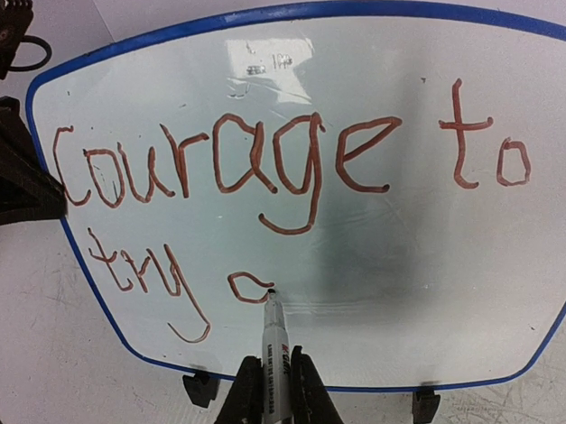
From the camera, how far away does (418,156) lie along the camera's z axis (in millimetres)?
103

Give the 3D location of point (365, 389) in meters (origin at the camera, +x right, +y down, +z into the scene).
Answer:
(0.055, 0.116, 0.177)

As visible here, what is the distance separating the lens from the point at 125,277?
162 mm

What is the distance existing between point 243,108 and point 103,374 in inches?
10.46

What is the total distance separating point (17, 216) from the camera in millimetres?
137

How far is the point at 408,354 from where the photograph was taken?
0.505 ft

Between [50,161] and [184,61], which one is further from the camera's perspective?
[50,161]

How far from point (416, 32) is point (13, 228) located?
1.719 ft

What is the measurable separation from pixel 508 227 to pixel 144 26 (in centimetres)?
77.3

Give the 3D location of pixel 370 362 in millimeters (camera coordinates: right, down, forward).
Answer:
(51, 87, 161)

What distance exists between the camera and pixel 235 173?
0.392ft

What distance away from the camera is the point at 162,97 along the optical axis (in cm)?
10.9

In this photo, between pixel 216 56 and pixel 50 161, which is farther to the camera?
pixel 50 161

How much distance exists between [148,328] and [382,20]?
0.690ft

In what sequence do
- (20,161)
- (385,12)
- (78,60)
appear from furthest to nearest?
(20,161), (78,60), (385,12)

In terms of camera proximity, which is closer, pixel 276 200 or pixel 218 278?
pixel 276 200

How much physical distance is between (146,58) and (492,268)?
0.172 metres

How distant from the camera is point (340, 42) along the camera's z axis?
3.53 inches

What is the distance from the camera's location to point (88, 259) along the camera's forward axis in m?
0.162

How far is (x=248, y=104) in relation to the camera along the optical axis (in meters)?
0.106

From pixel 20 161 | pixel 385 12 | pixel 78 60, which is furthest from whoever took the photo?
pixel 20 161

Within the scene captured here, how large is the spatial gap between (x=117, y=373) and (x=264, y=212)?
223mm

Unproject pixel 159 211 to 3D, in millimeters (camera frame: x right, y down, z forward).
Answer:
(-56, 0, 135)
